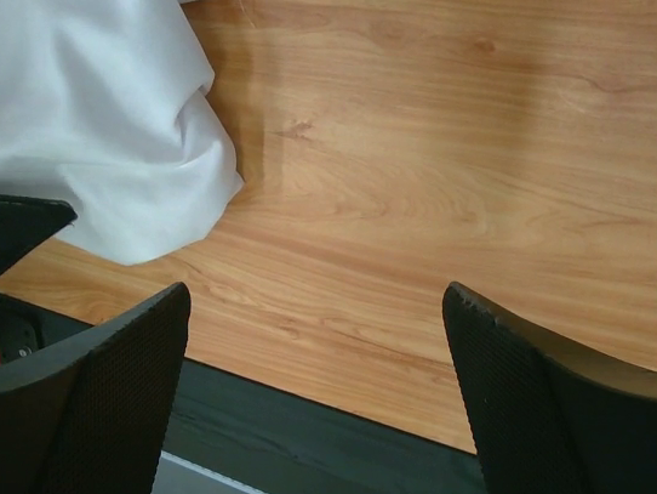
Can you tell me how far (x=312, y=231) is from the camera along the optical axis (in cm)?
30.1

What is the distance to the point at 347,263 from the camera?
0.992 feet

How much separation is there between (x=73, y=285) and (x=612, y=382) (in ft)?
1.395

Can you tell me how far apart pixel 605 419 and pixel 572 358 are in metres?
0.021

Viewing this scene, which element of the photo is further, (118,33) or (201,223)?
(201,223)

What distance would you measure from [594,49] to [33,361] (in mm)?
244

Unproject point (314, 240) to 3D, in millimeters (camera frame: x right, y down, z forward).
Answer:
(-9, -4, 303)

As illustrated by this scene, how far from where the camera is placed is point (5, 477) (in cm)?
6.4

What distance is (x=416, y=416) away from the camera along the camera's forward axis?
0.335 metres

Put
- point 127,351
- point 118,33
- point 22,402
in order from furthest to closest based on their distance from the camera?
1. point 118,33
2. point 127,351
3. point 22,402

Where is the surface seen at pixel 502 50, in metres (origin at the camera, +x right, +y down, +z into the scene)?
(0.084, -0.095, 0.224)

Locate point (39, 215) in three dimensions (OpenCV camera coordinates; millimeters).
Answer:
(-161, -18, 257)

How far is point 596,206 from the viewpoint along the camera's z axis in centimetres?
23.9

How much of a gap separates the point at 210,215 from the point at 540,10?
20.0 cm

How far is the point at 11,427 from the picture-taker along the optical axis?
6.4 centimetres

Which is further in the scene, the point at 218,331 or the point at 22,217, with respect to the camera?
the point at 218,331

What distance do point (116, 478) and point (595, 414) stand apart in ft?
0.295

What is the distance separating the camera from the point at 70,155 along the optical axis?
238 mm

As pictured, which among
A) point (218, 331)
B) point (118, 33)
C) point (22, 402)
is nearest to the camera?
point (22, 402)

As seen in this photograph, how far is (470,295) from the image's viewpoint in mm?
129

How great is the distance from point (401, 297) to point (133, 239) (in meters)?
0.168

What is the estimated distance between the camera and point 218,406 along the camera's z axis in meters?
0.398
